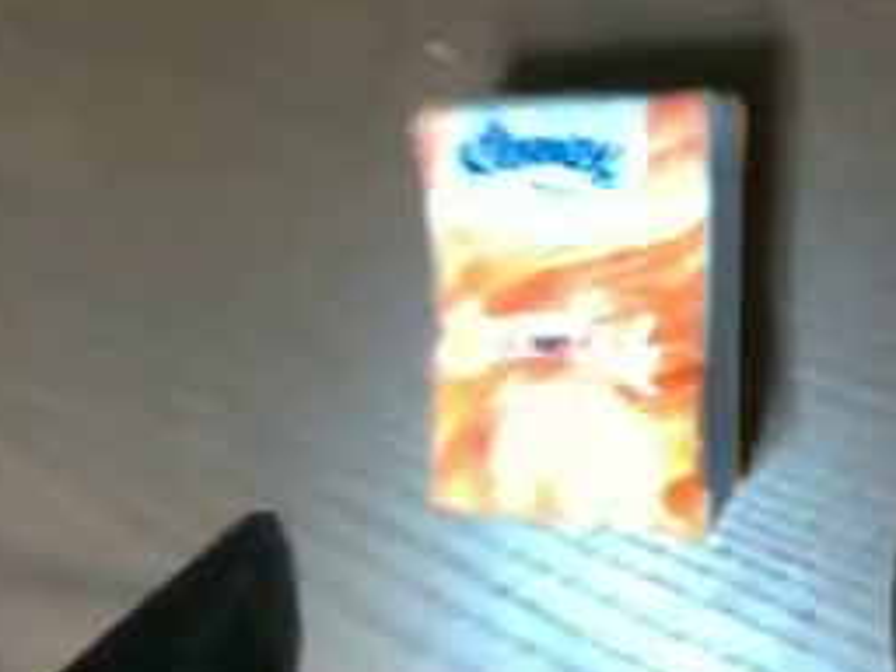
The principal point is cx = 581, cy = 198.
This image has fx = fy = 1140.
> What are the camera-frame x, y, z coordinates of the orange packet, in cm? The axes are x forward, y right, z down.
(18.9, 0.0, -0.2)
